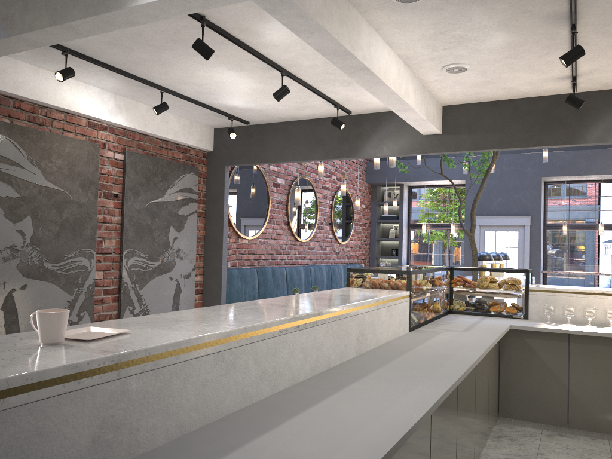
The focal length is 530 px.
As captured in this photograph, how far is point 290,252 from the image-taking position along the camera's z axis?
30.0 feet

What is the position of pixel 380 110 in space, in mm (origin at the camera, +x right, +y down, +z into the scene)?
(830, -1379, 5910)

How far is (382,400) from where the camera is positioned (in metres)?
2.10

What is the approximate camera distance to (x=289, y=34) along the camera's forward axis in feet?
12.7

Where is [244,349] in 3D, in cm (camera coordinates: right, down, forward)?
(-23, 42, 196)

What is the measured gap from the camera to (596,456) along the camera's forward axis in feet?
12.5

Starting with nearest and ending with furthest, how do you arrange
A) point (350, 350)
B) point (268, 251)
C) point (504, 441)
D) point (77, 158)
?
1. point (350, 350)
2. point (504, 441)
3. point (77, 158)
4. point (268, 251)

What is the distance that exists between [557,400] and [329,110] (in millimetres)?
3653

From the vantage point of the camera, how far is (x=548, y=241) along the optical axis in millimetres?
11234

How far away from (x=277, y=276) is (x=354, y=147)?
2.99 metres

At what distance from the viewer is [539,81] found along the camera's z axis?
4.77 meters

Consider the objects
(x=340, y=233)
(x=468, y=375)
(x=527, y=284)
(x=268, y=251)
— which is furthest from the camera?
(x=340, y=233)

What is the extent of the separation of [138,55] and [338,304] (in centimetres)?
287

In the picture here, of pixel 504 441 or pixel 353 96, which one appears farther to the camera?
pixel 353 96

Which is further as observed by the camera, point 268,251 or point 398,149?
point 268,251

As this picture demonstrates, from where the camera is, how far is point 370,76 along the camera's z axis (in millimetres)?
3841

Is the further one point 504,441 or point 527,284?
point 527,284

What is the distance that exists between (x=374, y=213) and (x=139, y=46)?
897 centimetres

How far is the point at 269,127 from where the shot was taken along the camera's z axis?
21.7 ft

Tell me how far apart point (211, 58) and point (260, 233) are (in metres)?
4.06

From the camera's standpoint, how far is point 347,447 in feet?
5.22

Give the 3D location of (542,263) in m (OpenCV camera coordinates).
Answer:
(5.04, 0.61, 11.26)

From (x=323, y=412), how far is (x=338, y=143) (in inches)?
181
